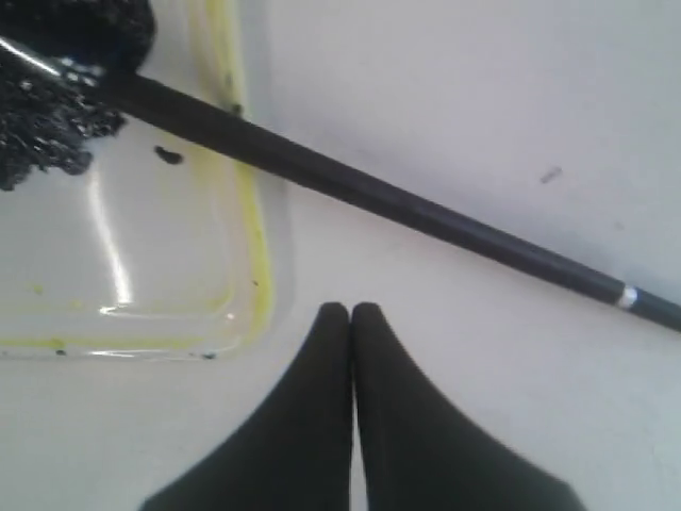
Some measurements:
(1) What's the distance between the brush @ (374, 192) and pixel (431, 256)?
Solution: 3.4 cm
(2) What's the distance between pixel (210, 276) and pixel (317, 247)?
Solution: 4.5 cm
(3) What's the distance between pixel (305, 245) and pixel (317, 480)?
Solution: 13.5 cm
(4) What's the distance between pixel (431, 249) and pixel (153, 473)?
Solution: 17.2 cm
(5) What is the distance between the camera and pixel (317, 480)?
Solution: 6.1 cm
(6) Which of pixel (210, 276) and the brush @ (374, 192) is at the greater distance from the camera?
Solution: Pixel (210, 276)
